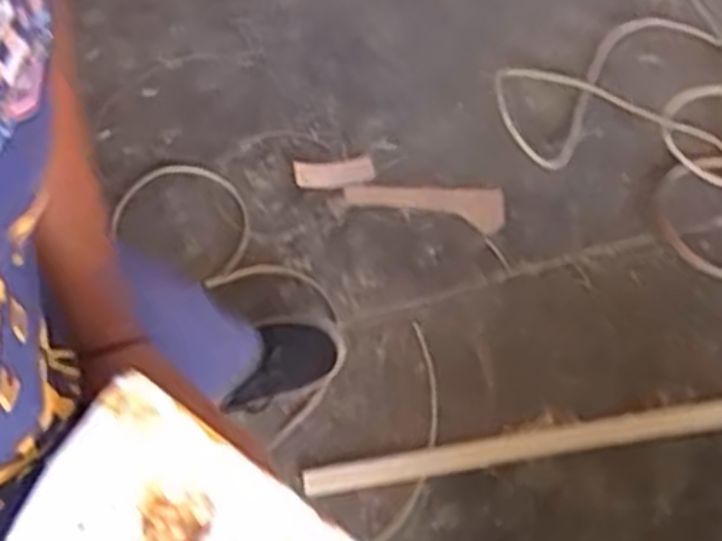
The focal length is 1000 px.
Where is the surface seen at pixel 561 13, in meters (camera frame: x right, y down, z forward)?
(0.366, -0.468, 1.831)

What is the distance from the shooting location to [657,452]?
4.600 feet

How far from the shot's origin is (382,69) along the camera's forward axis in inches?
68.42

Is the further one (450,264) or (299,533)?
(450,264)

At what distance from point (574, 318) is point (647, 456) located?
0.757ft

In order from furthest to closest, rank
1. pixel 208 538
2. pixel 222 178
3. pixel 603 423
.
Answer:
1. pixel 222 178
2. pixel 603 423
3. pixel 208 538

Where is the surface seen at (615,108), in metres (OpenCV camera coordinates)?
(0.422, -0.268, 1.668)

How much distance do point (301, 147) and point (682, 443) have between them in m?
0.747

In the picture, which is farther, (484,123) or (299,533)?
(484,123)

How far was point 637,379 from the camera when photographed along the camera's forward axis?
1467 millimetres

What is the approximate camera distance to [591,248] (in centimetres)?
155.8

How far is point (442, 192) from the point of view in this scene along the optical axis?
1.610 meters

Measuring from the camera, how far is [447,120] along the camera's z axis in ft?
5.459

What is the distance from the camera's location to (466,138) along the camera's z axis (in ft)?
5.403

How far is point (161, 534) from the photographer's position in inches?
16.14

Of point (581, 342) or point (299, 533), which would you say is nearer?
point (299, 533)

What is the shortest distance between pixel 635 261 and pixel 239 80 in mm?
714

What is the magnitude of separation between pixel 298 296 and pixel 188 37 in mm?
532

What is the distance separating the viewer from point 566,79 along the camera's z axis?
5.644ft

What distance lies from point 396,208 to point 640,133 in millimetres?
415

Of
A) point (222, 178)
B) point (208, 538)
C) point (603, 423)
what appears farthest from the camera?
point (222, 178)

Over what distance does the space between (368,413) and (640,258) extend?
1.623ft

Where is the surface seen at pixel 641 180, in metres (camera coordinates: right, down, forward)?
(0.446, -0.144, 1.602)
